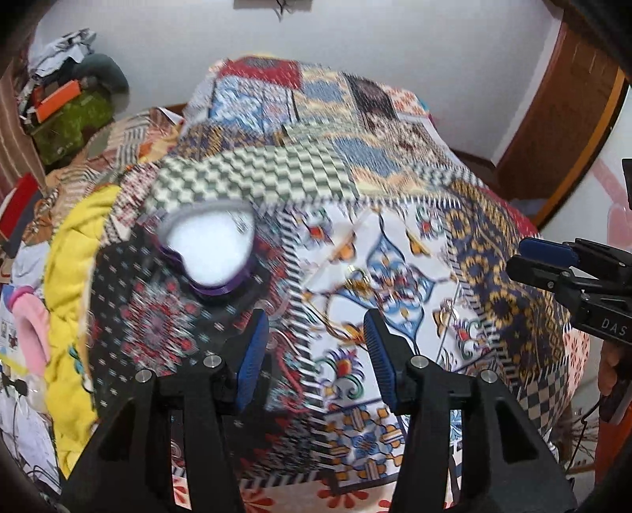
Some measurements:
For the spot at (x=154, y=356) and the spot at (x=342, y=53), which is farther from the camera?
Answer: The spot at (x=342, y=53) is more distant.
Report the depth value at the spot at (x=421, y=207). Answer in m. A rough figure will do.
Answer: It's roughly 0.28m from the lens.
Please verify whether the lens is less than 0.1m from the spot at (x=343, y=193). Reply YES or NO.
Answer: NO
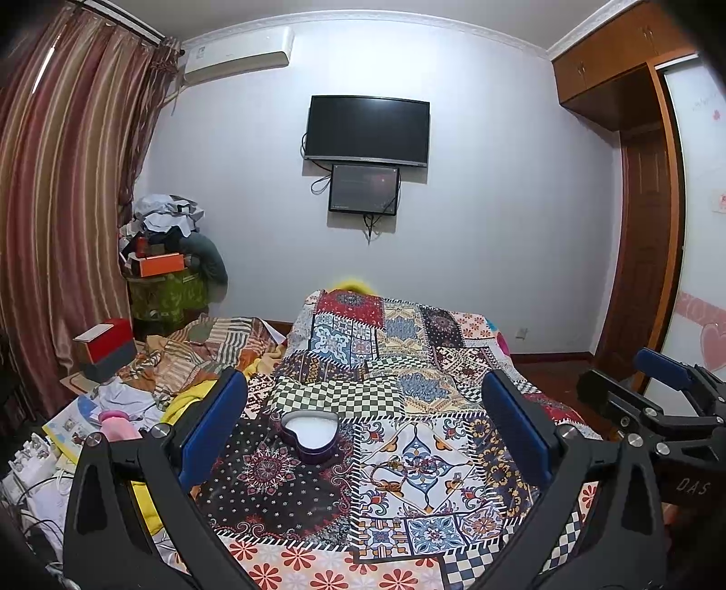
For the spot at (x=393, y=444) and the spot at (x=460, y=169), which is farther from the camera?
Answer: The spot at (x=460, y=169) is more distant.
Report the depth value at the spot at (x=175, y=292). Answer in m. A rough figure will do.
Answer: It's roughly 1.35m from the lens.
Please verify whether the lens is less than 0.1m from the spot at (x=425, y=511). Reply YES or NO.
Answer: NO
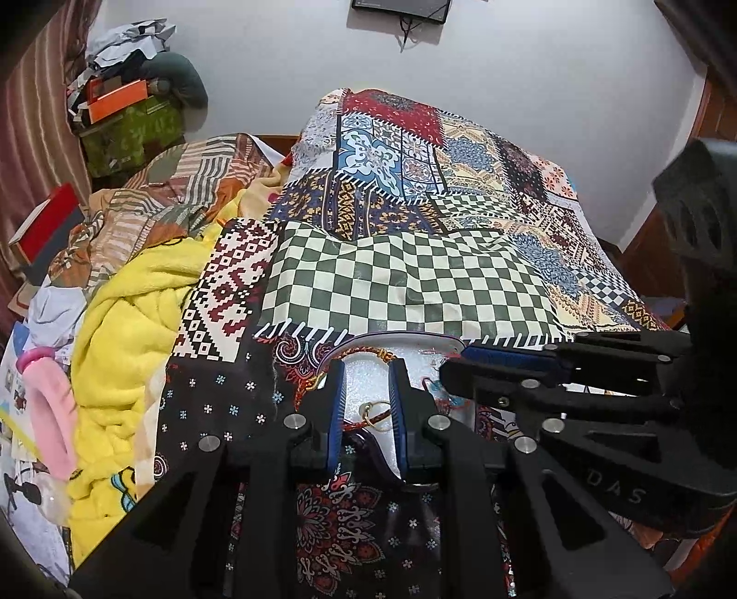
For the spot at (x=143, y=309) and the spot at (x=251, y=348), which is farther from the camera?
Answer: The spot at (x=143, y=309) is more distant.
Report the depth value at the spot at (x=202, y=276). Answer in m. A rough figure will do.
Answer: It's roughly 0.22m from the lens.
Please verify whether the lens is less than 1.4m from the spot at (x=261, y=148). Reply YES or NO.
Answer: YES
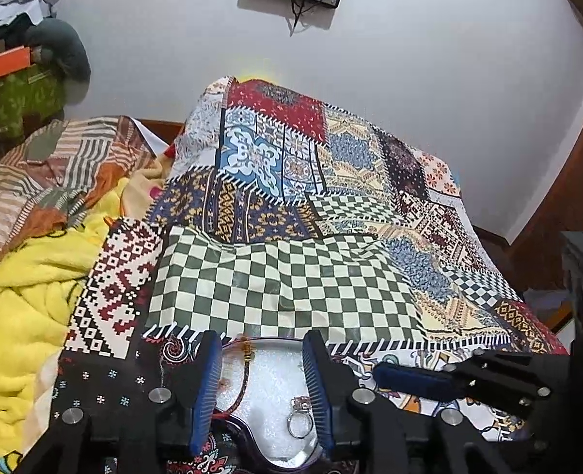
For the spot at (x=177, y=159) and the spot at (x=36, y=434), which is farther from the camera?
Answer: The spot at (x=177, y=159) is more distant.
Report the depth value at the spot at (x=456, y=224). Answer in m. A rough figure will do.
Answer: It's roughly 0.67m from the lens.
Please verify whether the lens is less than 0.1m from the spot at (x=167, y=283). Reply YES or NO.
Answer: NO
